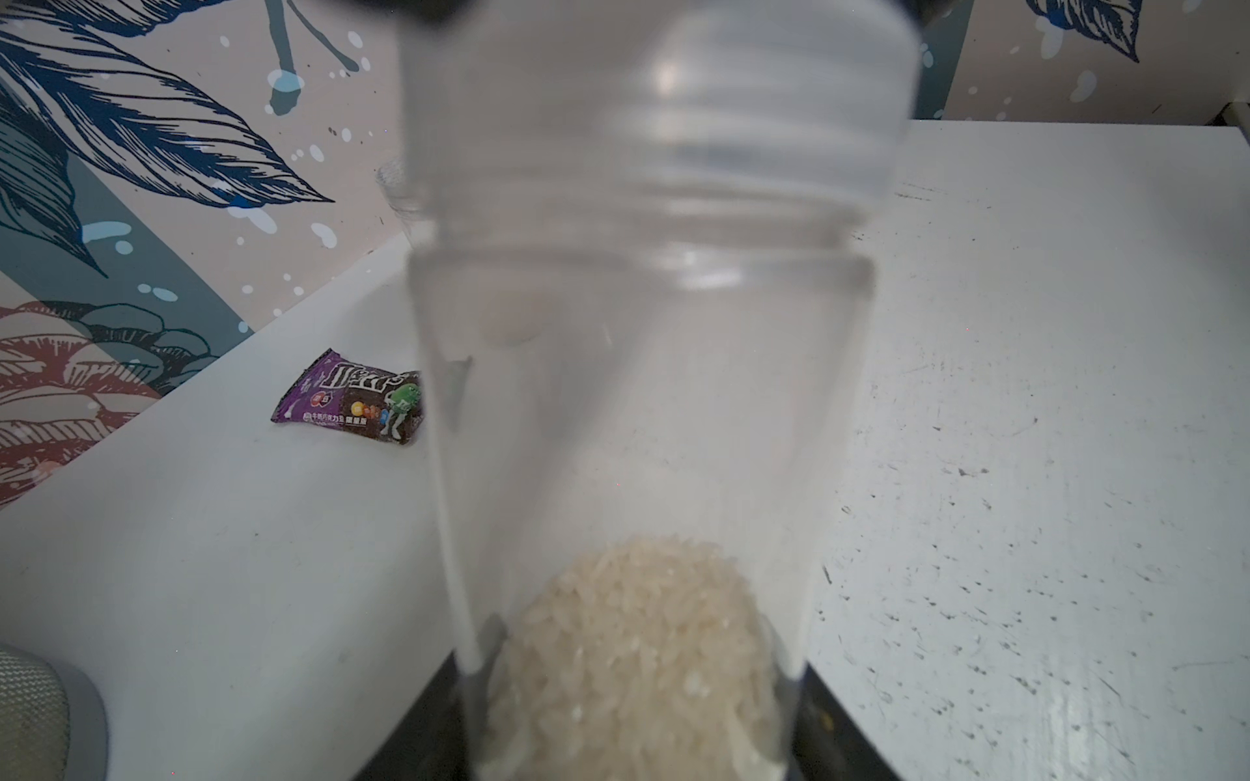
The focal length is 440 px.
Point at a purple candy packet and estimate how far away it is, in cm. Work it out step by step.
Pixel: (362, 399)
Edges: (344, 430), (356, 363)
Apparent span = sqrt((356 - 344)**2 + (430 - 363)**2) = 68 px
True span ~ 4.5 cm
Distance = focal length * true span / apparent span = 440 * 4.5 / 68 = 29.1 cm
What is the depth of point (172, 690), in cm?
20.8
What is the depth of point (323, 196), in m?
0.47
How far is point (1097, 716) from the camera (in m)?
0.15
